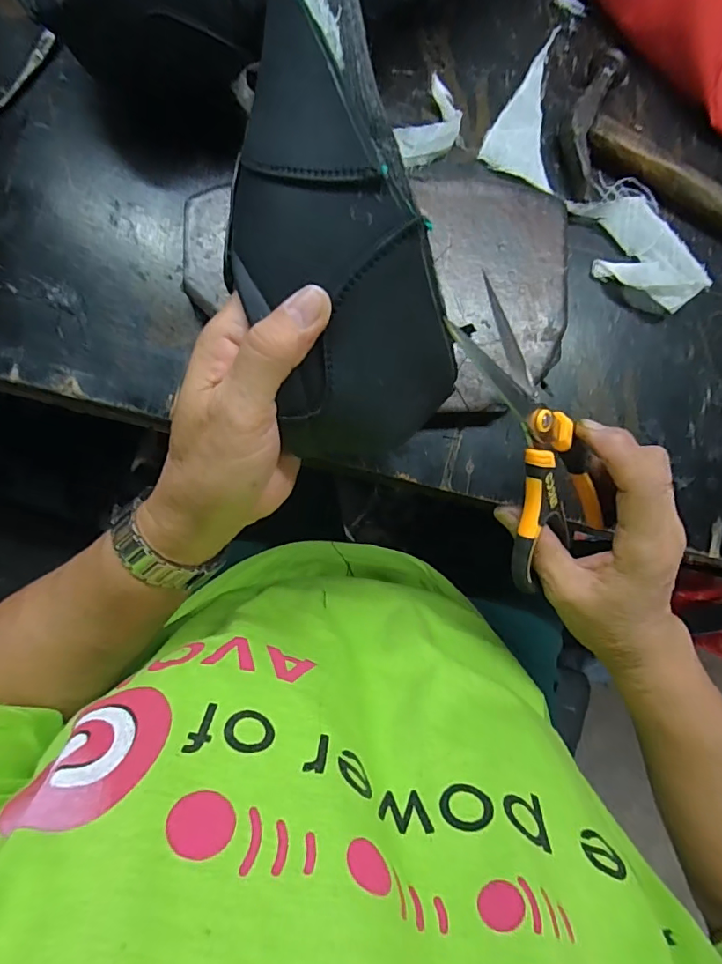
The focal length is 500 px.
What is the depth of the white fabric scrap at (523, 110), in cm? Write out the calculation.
Edge pixels: (556, 27), (548, 193)
Real size ≈ 12.9 cm
Size in pixels = √((556 − 548)² + (193 − 27)²) = 166 px
Depth = focal length × real size / size in pixels = 500 × 12.9 / 166 = 38.9 cm
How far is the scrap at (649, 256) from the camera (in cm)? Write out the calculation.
Edge pixels: (577, 203), (671, 314)
Real size ≈ 11.2 cm
Size in pixels = √((671 − 577)² + (314 − 203)²) = 145 px
Depth = focal length × real size / size in pixels = 500 × 11.2 / 145 = 38.6 cm
